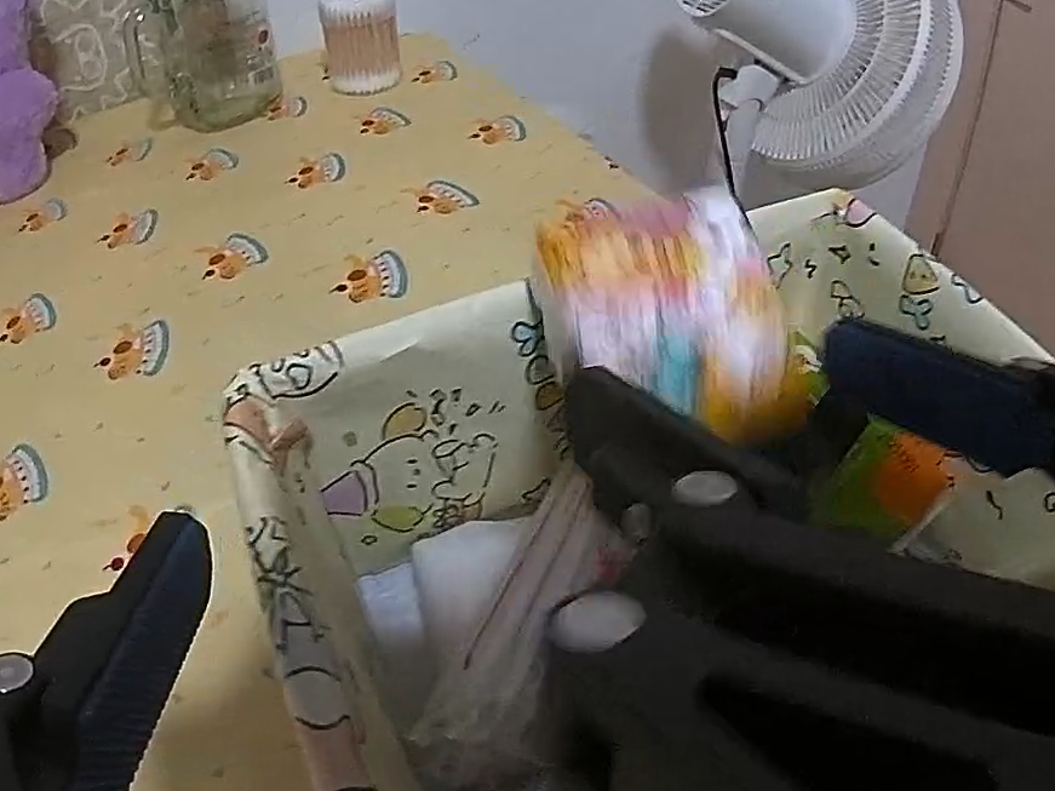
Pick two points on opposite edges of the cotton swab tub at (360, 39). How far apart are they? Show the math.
Real size ≈ 5.6 cm
Edges: (323, 48), (399, 39)
Size in pixels = √((399 − 323)² + (48 − 39)²) = 77 px
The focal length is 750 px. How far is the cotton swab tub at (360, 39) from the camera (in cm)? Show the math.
Distance = focal length × real size ÷ size in pixels = 750 × 5.6 ÷ 77 = 54.5 cm
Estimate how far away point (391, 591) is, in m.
0.207
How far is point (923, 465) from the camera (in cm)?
17.1
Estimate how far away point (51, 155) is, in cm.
50.9
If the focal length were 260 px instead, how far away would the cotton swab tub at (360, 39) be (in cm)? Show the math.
Distance = focal length × real size ÷ size in pixels = 260 × 5.6 ÷ 77 = 18.9 cm
